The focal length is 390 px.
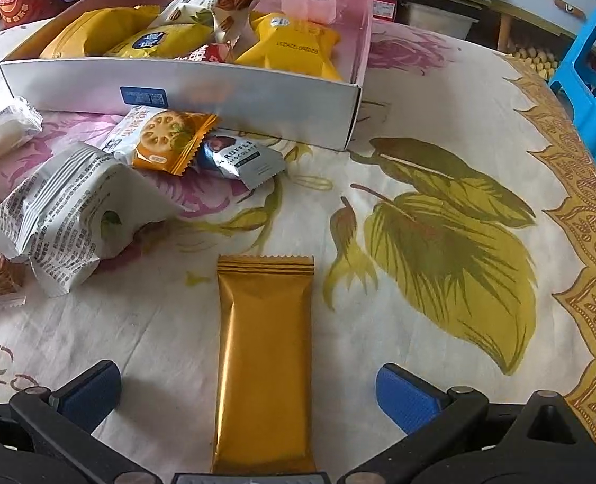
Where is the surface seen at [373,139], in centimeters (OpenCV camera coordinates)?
(4.8, -6.4, 23.8)

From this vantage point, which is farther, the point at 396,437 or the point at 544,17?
the point at 544,17

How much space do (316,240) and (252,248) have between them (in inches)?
1.23

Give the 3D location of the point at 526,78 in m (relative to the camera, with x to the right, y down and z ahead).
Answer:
(0.244, -0.175, 0.339)

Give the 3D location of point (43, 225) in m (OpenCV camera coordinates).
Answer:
(-0.102, -0.009, 0.136)

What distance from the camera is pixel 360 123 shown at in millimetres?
246

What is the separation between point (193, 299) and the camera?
16.4cm

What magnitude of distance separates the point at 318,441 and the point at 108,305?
0.346ft

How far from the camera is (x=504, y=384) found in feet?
0.509

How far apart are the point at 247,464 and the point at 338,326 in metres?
0.070

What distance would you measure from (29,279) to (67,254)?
44mm

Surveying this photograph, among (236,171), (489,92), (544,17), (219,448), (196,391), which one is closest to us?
(219,448)

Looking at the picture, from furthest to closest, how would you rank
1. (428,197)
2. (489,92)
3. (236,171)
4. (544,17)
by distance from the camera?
1. (544,17)
2. (489,92)
3. (428,197)
4. (236,171)

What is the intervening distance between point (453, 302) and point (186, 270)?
0.413ft

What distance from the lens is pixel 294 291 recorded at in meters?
0.164

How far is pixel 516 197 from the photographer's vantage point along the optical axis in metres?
0.224

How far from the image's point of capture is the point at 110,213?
0.510 feet

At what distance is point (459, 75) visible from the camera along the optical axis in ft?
1.007

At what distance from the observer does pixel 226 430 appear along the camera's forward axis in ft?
0.408

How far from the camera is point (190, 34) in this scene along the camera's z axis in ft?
0.860

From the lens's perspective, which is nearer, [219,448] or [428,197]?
[219,448]

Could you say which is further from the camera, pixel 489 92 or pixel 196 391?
pixel 489 92

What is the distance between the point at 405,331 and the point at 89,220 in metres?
0.142
